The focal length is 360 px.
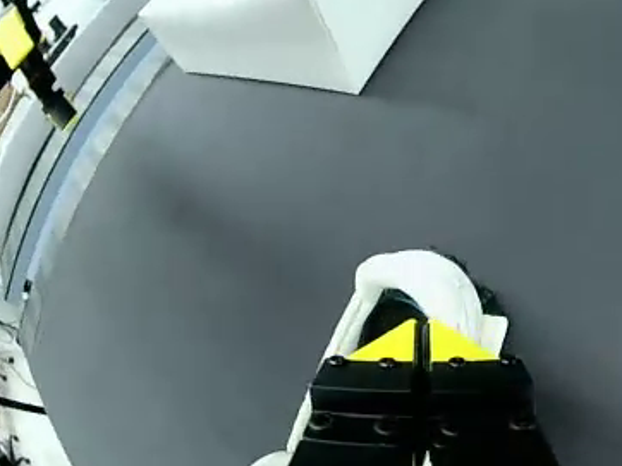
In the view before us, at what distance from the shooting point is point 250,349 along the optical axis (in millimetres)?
308

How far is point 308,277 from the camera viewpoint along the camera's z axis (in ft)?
0.998

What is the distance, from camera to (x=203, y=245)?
0.379m

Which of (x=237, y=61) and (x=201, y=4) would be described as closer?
(x=201, y=4)

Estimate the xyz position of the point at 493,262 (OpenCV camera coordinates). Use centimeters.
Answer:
(12.9, 2.3, 23.5)

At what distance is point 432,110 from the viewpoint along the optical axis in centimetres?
30.5

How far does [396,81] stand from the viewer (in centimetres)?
33.8

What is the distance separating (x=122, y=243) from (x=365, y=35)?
16.15 inches

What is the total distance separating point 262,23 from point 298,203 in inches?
7.13

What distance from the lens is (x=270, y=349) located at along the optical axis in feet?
0.979

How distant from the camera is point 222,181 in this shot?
40.0 cm

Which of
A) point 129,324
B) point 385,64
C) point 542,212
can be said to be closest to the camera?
point 542,212

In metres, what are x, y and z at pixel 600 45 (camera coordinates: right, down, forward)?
(0.282, -0.191, 0.240)

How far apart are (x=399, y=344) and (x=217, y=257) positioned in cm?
29.0

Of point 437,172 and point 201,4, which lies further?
point 201,4

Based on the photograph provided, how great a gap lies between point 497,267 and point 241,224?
0.242 metres

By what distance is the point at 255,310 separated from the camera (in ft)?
1.046

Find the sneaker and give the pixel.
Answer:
(408,277)
